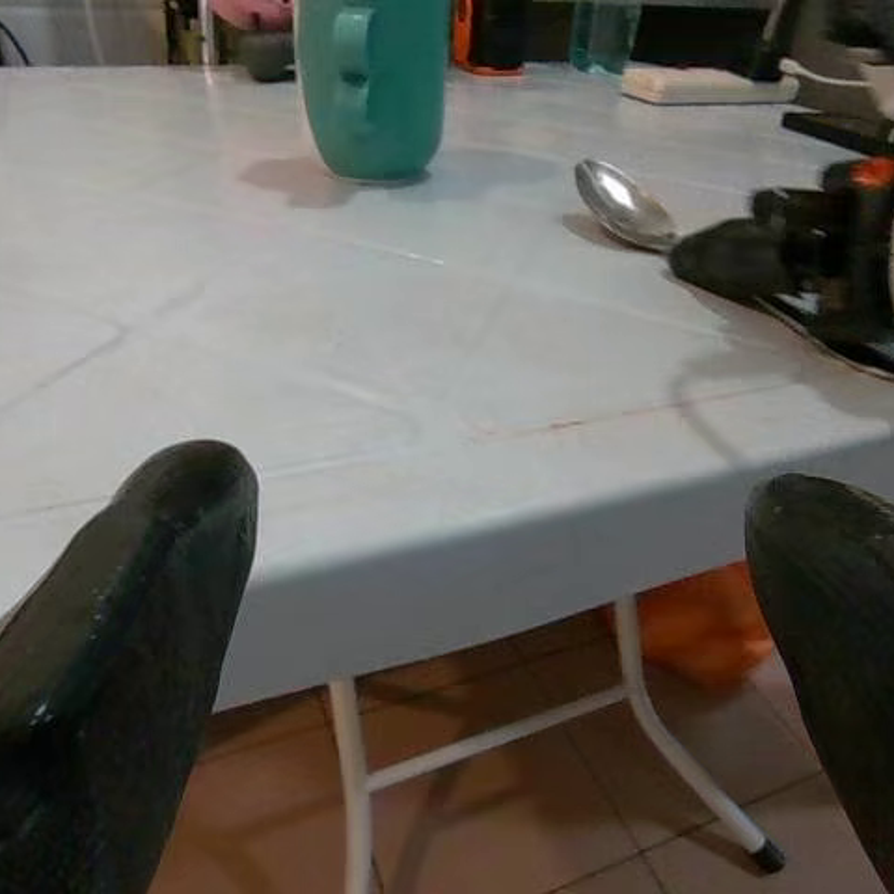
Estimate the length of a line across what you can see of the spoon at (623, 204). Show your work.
True size: about 2.6 cm
Edge pixels: (604, 228), (639, 187)
Size in pixels = sqrt((639 - 604)^2 + (228 - 187)^2) = 54 px
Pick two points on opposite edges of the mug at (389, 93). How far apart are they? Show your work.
True size: about 7.2 cm
Edge pixels: (302, 93), (444, 93)
Size in pixels = 444 - 302 = 142 px
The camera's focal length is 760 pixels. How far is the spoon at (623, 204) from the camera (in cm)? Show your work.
Distance from the camera = focal length * true size / size in pixels = 760 * 2.6 / 54 = 36.6 cm
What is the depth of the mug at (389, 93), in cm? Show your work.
Distance from the camera = focal length * true size / size in pixels = 760 * 7.2 / 142 = 38.5 cm
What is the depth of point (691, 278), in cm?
30.5
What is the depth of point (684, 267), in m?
0.306
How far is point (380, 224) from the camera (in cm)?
35.1
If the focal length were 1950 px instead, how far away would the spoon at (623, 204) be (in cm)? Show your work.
Distance from the camera = focal length * true size / size in pixels = 1950 * 2.6 / 54 = 93.9 cm
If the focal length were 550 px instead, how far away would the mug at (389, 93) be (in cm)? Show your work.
Distance from the camera = focal length * true size / size in pixels = 550 * 7.2 / 142 = 27.9 cm
